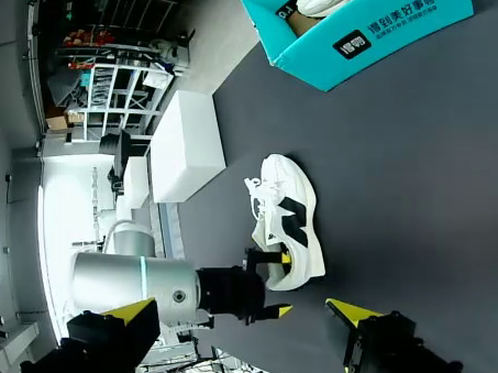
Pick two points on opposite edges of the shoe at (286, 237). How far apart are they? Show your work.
Physical size ≈ 28.3 cm
Edge pixels: (275, 154), (294, 289)
Apparent size = √((294 - 275)² + (289 - 154)²) = 136 px
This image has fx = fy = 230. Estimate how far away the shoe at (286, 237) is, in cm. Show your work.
Depth = focal length · physical size / apparent size = 230 · 28.3 / 136 = 47.9 cm
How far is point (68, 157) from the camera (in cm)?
374.7
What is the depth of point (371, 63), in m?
0.305
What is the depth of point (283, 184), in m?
0.462
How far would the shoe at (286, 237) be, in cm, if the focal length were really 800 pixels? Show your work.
Depth = focal length · physical size / apparent size = 800 · 28.3 / 136 = 166.5 cm
